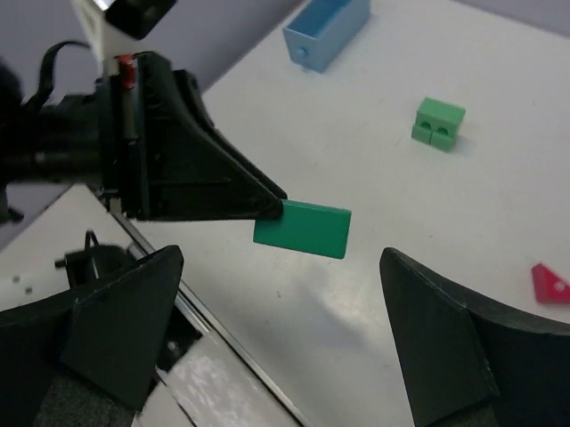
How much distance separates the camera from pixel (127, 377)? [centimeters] 10.4 centimeters.
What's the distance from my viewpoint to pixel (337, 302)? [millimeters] 465 millimeters.
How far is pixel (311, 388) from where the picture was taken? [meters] 0.428 meters.
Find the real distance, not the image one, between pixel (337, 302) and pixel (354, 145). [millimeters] 250 millimeters.
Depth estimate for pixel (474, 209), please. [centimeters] 47.8 centimeters.
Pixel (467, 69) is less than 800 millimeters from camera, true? Yes.
